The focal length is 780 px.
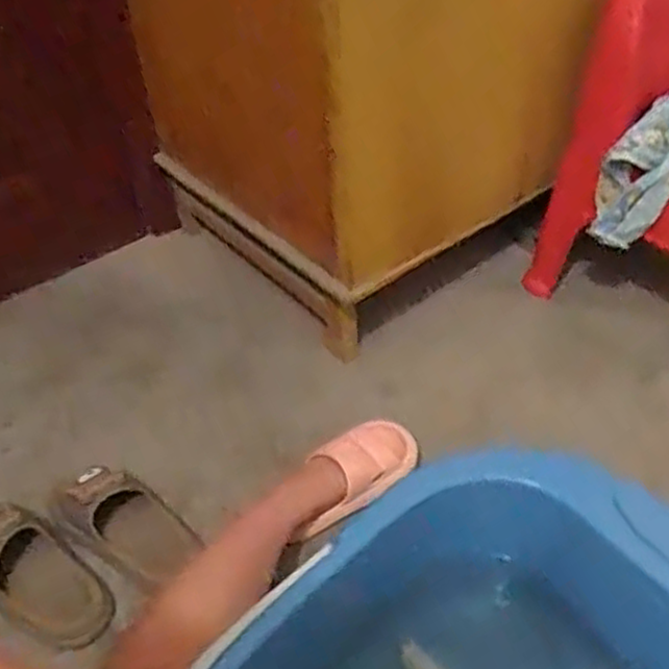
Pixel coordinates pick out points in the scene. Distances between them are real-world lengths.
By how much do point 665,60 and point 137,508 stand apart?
1.014m

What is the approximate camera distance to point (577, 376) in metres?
1.222

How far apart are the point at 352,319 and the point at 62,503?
0.489 m

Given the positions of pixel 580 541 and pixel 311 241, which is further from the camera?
pixel 311 241

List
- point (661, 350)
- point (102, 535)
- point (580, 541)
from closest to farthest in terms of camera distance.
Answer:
point (580, 541) → point (102, 535) → point (661, 350)

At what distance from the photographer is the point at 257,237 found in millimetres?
1068

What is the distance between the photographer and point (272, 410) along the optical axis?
1.205 metres

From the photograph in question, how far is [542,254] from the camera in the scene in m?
1.276

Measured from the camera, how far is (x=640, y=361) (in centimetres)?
122.1

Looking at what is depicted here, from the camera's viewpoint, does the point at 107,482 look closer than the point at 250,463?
Yes

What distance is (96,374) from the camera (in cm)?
114.4

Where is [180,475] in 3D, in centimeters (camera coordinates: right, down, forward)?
(-21.7, 19.9, 109.3)

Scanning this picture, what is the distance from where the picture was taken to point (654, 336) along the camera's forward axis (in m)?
1.224

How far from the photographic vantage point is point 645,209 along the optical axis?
1122 millimetres

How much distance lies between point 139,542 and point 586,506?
0.651m

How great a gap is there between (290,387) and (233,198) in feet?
1.106

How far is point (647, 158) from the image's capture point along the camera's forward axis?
1084mm

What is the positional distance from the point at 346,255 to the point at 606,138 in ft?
1.540

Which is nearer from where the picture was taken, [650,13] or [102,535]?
[102,535]

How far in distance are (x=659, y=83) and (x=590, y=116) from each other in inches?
4.30

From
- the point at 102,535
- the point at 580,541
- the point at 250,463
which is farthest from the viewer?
the point at 250,463

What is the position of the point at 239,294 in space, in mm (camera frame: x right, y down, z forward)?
(-142, -59, 1148)

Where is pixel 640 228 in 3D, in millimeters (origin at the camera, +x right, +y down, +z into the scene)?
(449, -155, 1141)
